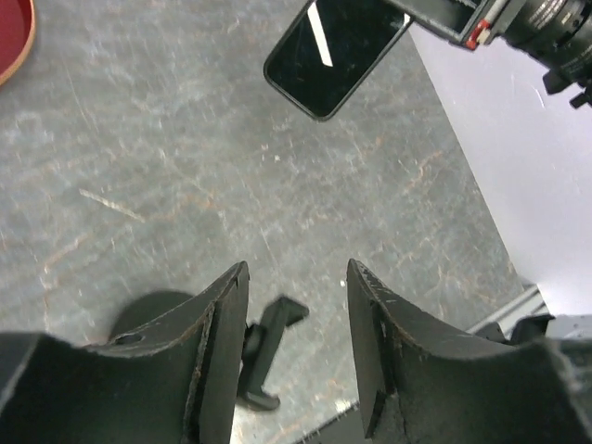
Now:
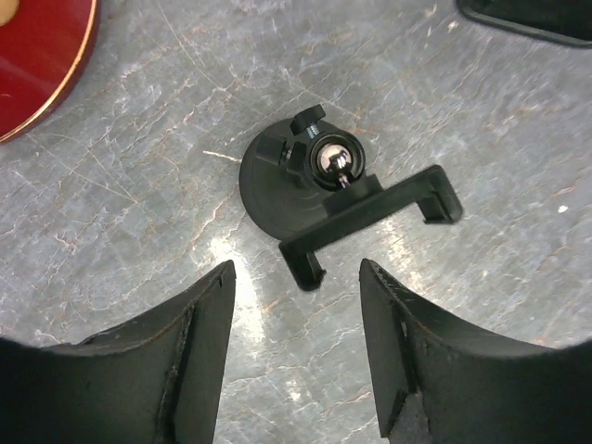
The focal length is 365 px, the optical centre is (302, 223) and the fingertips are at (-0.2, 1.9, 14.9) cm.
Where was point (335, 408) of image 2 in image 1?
out of view
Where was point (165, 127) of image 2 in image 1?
[49, 165]
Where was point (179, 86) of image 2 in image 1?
[72, 140]
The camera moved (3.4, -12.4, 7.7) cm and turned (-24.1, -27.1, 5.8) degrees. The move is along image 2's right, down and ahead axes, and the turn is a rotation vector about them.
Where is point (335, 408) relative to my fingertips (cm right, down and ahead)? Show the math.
In image 1: out of view, so can't triangulate
Depth by eye ≈ 34.2 cm
Right of the camera ≈ 3.1 cm
Down from the camera ≈ 17.5 cm
Offset = (right, down, depth) - fingertips = (3.1, 17.5, 34.2) - (-0.2, 1.9, 14.9) = (3.3, 15.6, 19.3) cm
If I closed now, would that point be between the fingertips? no
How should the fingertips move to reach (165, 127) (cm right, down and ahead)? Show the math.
In image 1: (49, 165)
Lens distortion: small
With the camera's turn undone = (49, 165) rotated by (24.1, 27.1, -5.8) degrees = (225, 31)
Parallax in y = 31 - 127 = -96 px
Pixels from centre = 31 - 223 = -192 px
Depth = (focal length × move down - pixels from centre × move ahead) / parallax = (365 × (-12.4) - (-192) × 7.7) / (-96) = (-4526 - (-1478.4)) / (-96) = -3047.6 / (-96) = 31.7 cm
Right of the camera ≈ -12.0 cm
Down from the camera ≈ -8.5 cm
Offset = (right, down, depth) - fingertips = (-12.0, -8.5, 31.7) - (-0.2, 1.9, 14.9) = (-11.8, -10.4, 16.8) cm
If I closed now, would that point be between the fingertips? no
